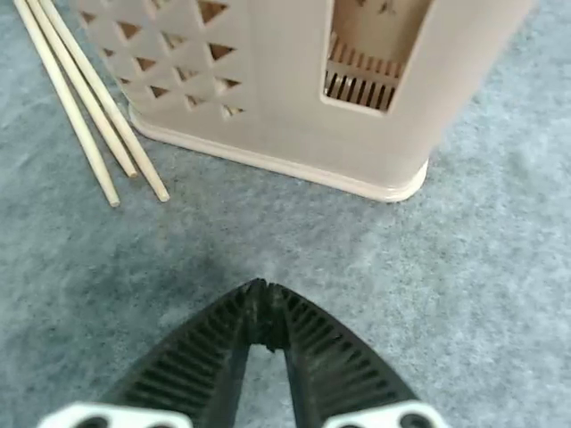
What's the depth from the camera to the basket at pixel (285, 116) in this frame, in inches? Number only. 5.9
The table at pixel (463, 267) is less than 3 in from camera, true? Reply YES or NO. NO.
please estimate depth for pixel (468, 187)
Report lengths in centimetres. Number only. 18.6
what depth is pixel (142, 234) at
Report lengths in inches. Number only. 6.8
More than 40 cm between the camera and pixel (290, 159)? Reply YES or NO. NO.
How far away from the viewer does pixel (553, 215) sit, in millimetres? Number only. 181
